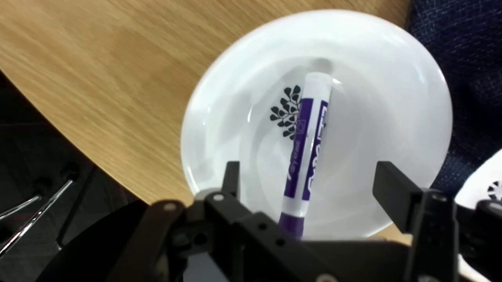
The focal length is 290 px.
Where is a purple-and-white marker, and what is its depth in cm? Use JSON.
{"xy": [305, 154], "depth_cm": 16.4}
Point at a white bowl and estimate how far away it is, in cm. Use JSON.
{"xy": [415, 102], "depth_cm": 16.6}
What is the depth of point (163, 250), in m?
0.089
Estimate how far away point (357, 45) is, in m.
0.150
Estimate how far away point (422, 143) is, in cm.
17.3
